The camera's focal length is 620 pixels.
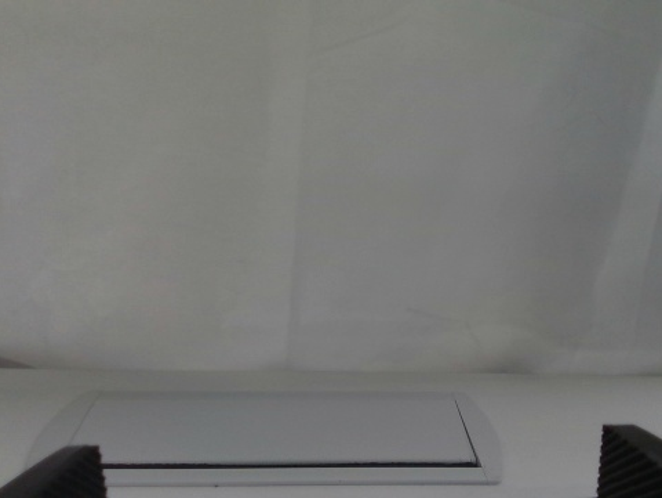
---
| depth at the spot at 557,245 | 54.4 centimeters. |
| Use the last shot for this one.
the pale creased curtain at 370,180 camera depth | 51.5 centimeters. |
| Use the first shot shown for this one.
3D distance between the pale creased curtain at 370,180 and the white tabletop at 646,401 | 30.0 centimeters. |
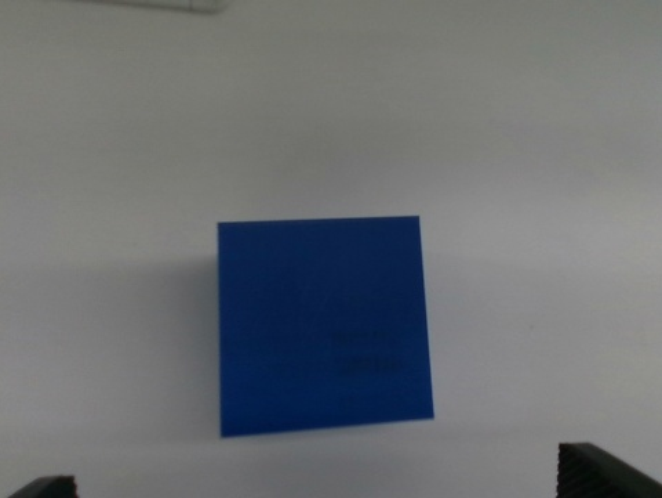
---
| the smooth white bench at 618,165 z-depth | 19.2 centimeters. |
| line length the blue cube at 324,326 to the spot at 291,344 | 0.9 centimeters. |
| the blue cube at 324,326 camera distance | 14.8 centimeters. |
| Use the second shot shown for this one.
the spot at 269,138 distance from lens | 19.7 centimeters. |
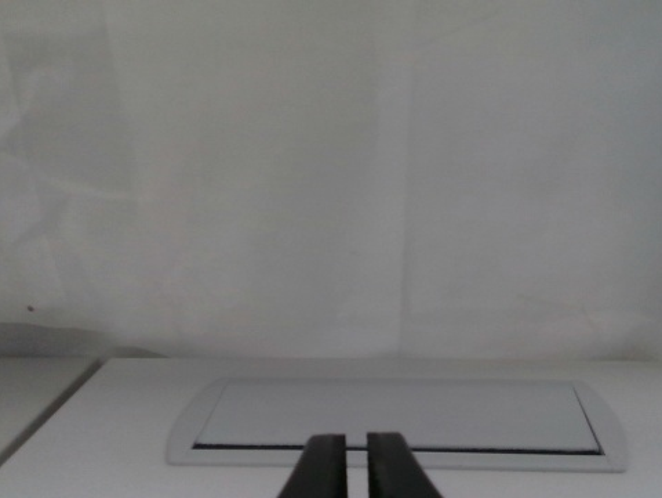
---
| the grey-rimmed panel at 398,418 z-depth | 48.7 centimeters. |
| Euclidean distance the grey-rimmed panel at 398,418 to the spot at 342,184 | 19.5 centimeters. |
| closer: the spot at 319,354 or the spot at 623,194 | The spot at 623,194. |
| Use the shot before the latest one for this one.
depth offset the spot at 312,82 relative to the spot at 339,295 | 4.9 centimeters. |
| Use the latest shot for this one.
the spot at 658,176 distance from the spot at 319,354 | 33.6 centimeters. |
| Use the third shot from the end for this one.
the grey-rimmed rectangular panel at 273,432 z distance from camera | 47.6 centimeters. |
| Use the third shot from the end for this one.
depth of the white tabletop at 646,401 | 51.5 centimeters. |
